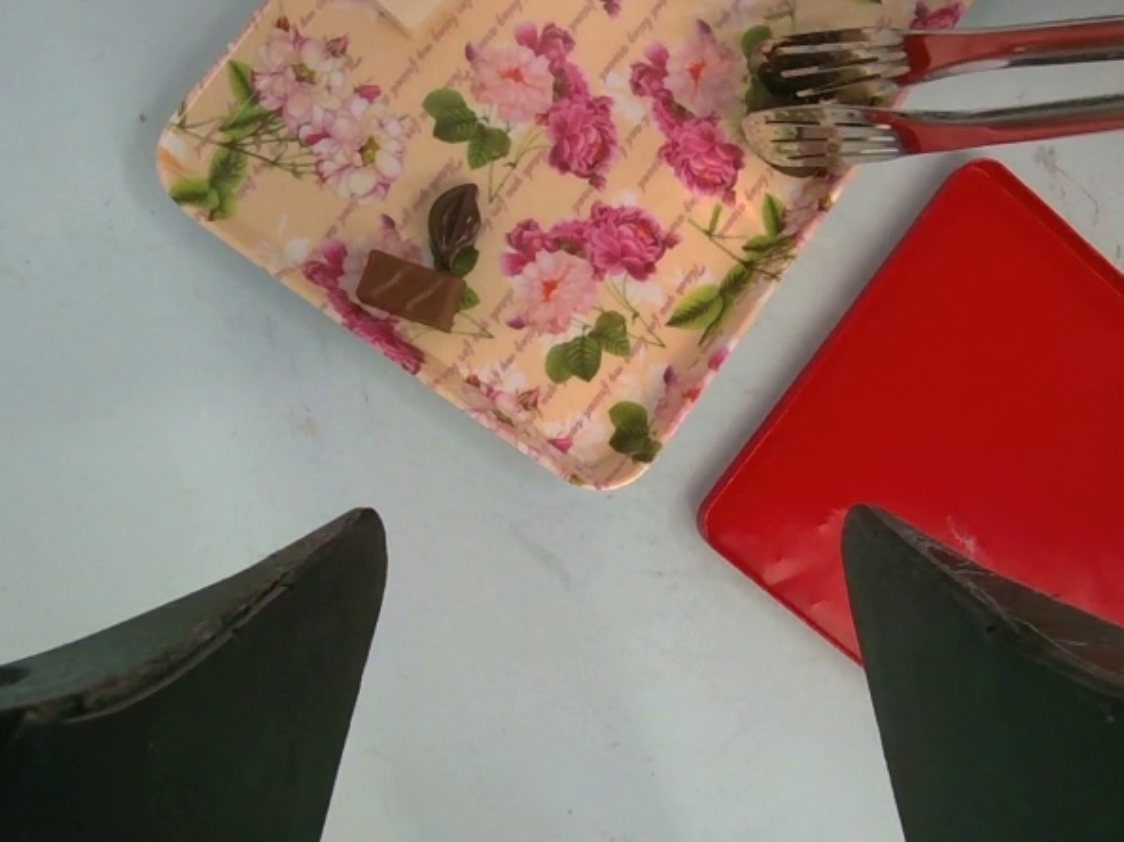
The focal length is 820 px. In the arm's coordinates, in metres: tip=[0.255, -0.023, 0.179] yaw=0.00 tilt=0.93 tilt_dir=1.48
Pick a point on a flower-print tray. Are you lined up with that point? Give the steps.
Flower-print tray: pixel (566, 91)
Spot straight below the gripper: (565, 488)
Error right in the picture ≈ 0.000 m
Error up in the picture ≈ 0.156 m
Picture right, in the arm's axes = (cos(yaw), sin(yaw)) = (cos(0.00), sin(0.00)) = (1.000, 0.000)
Picture up, in the arm's axes = (-sin(yaw), cos(yaw)) = (0.000, 1.000)
Move = error right * picture right + error up * picture up = 0.000 * (1.000, 0.000) + 0.156 * (0.000, 1.000) = (0.000, 0.156) m
New position = tip + move = (0.255, -0.023) + (0.000, 0.156) = (0.255, 0.133) m
Distance to move = sqrt(0.000^2 + 0.156^2) = 0.156 m
Lined up (within 0.02 m)? 0.156 >= 0.02, so no
